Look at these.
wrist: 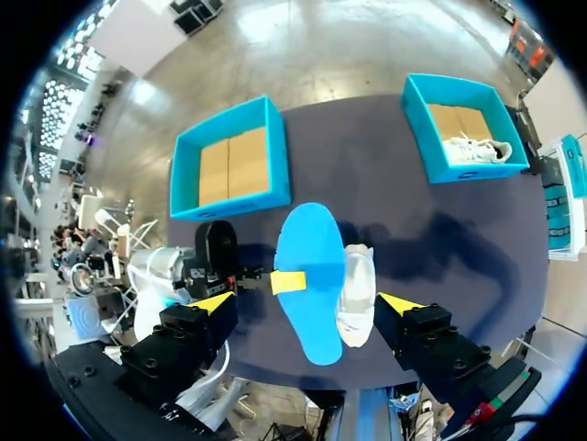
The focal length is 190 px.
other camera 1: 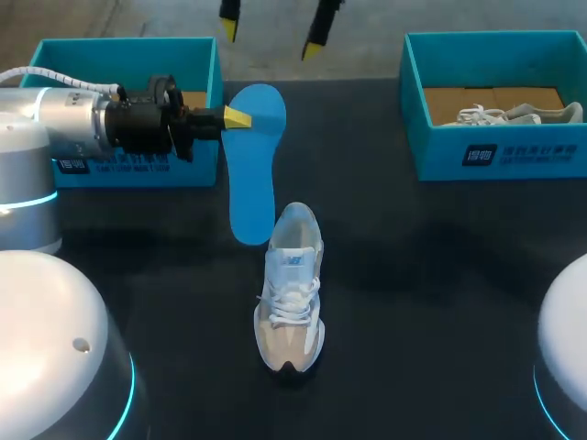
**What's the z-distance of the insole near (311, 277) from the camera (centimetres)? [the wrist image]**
Approx. 22.7 cm

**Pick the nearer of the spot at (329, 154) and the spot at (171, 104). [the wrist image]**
The spot at (329, 154)

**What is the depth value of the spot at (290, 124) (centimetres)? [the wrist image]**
Approx. 57.3 cm

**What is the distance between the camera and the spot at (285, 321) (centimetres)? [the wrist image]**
Approx. 54.0 cm

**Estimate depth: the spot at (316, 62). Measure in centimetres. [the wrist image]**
Approx. 141.6 cm

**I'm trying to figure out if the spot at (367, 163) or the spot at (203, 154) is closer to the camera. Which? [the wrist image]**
The spot at (367, 163)

